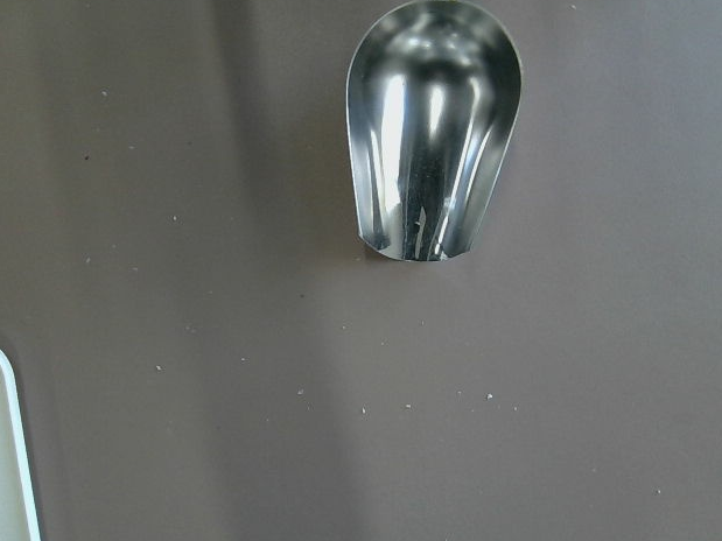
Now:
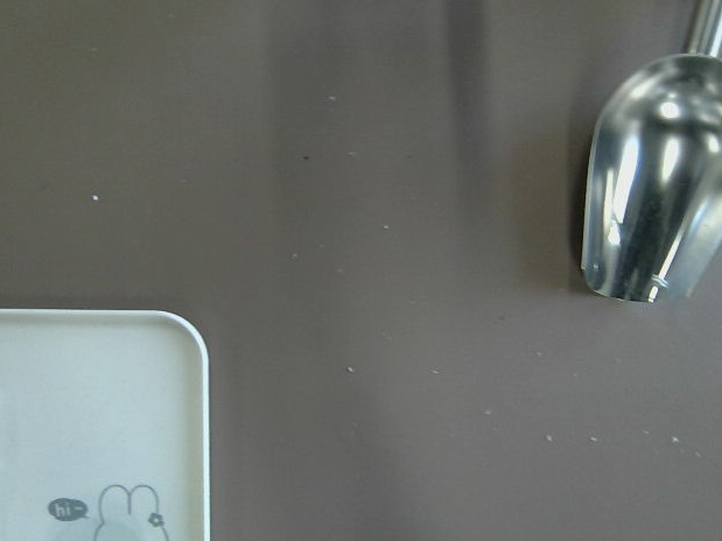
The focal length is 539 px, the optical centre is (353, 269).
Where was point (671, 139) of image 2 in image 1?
[434, 89]
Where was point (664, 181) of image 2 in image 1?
[432, 134]
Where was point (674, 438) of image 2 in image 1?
[489, 395]
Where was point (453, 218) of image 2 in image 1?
[240, 200]
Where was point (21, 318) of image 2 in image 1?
out of view
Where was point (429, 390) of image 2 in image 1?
[241, 377]
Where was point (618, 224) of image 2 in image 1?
[394, 184]
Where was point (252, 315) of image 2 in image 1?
[55, 324]
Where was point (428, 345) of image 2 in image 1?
[234, 332]
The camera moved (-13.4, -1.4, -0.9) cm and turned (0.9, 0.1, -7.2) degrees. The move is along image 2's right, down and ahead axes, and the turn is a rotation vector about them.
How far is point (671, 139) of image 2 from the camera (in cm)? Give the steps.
Same point in image 1: (434, 89)
Lens distortion: small
With the camera's turn undone = (434, 89) rotated by (-0.9, -0.1, 7.2) degrees = (454, 110)
Disparity in x = 454 - 671 = -217 px
Pixels from centre = 454 - 353 = 101 px
Depth = (focal length · move right - pixels from centre · move ahead) / disparity = (539 · (-13.4) - 101 · (-0.9)) / (-217) = (-7222.6 - (-90.9)) / (-217) = -7131.7 / (-217) = 32.9 cm
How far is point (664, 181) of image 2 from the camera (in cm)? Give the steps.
Same point in image 1: (432, 134)
Lens distortion: small
With the camera's turn undone = (432, 134) rotated by (-0.9, -0.1, 7.2) degrees = (446, 154)
Disparity in x = 446 - 664 = -218 px
Pixels from centre = 446 - 353 = 93 px
Depth = (focal length · move right - pixels from centre · move ahead) / disparity = (539 · (-13.4) - 93 · (-0.9)) / (-218) = (-7222.6 - (-83.7)) / (-218) = -7138.9 / (-218) = 32.7 cm
